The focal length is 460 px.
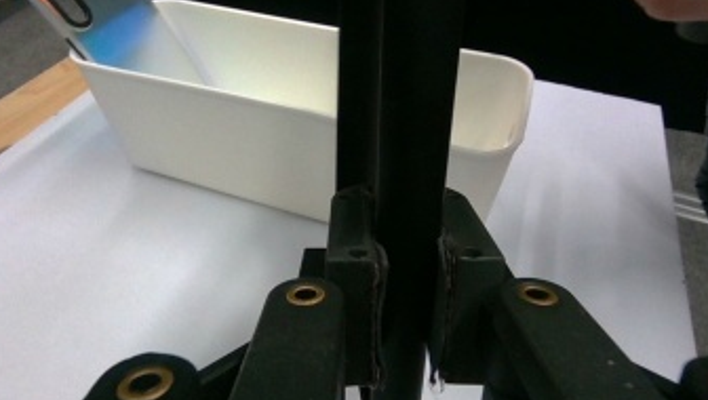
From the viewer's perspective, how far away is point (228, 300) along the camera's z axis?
0.888 feet

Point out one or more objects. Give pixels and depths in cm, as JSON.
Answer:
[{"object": "white bin", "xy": [253, 135], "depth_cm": 27.0}, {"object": "black phone case", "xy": [401, 186], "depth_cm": 7.6}]

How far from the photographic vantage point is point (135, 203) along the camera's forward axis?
323 millimetres

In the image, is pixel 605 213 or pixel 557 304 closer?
pixel 557 304

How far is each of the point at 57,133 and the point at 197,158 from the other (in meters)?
0.161

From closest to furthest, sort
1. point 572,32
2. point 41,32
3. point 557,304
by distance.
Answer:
point 557,304 → point 572,32 → point 41,32

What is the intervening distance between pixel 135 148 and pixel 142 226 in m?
0.057

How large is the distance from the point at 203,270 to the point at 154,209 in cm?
6.8

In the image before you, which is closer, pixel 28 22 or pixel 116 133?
pixel 116 133

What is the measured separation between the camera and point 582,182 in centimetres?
34.9

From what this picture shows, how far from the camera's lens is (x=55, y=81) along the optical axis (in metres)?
0.471

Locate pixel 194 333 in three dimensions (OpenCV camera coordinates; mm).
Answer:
(-90, 75, 255)

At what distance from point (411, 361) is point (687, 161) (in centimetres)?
160.1

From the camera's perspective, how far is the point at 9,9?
1.941 metres

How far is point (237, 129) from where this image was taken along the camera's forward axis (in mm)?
271

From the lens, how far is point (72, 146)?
36.7 centimetres

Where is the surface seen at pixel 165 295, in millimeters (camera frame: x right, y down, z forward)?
(-113, 57, 271)

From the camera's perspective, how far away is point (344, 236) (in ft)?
0.274
